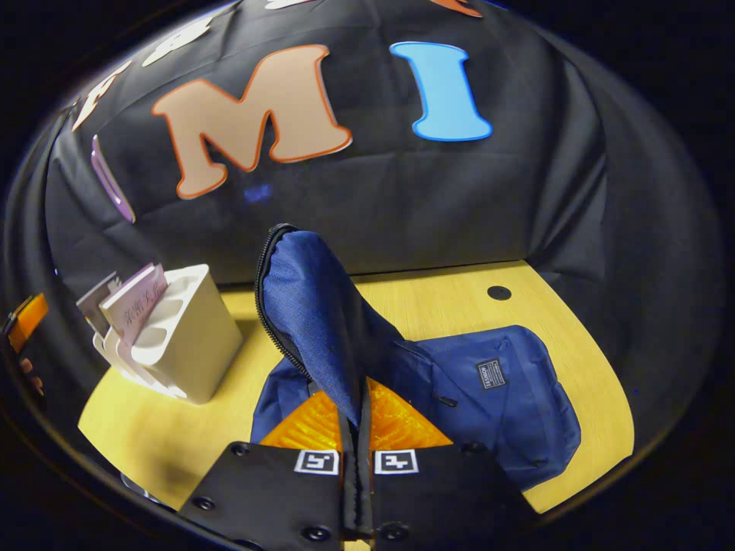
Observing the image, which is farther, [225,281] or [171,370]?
[225,281]

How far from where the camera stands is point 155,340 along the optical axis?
0.29 meters

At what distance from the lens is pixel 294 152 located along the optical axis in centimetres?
37.3

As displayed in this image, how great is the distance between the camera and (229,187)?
0.40 metres

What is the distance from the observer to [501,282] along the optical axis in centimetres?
51.1

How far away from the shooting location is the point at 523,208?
0.46 meters

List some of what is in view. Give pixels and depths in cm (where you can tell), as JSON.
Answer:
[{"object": "yellow table", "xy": [557, 305], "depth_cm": 41.5}, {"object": "blue schoolbag", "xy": [496, 398]}, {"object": "white bookshelf", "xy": [191, 337], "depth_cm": 32.1}, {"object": "pink book", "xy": [132, 303]}]

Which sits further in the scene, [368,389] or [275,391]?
[275,391]

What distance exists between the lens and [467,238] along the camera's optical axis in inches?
20.11

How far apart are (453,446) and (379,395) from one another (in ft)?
0.19

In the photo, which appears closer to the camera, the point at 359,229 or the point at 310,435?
the point at 310,435

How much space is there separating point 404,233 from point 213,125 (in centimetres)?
46.6

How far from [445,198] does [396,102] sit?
23.3 centimetres

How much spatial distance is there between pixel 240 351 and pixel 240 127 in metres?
0.49

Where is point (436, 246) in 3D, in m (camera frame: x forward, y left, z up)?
(0.520, -0.151, 0.074)

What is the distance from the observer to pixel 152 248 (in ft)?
1.54

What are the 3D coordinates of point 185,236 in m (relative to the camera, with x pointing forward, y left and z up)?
(0.463, 0.436, 0.110)

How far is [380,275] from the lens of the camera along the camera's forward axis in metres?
0.58
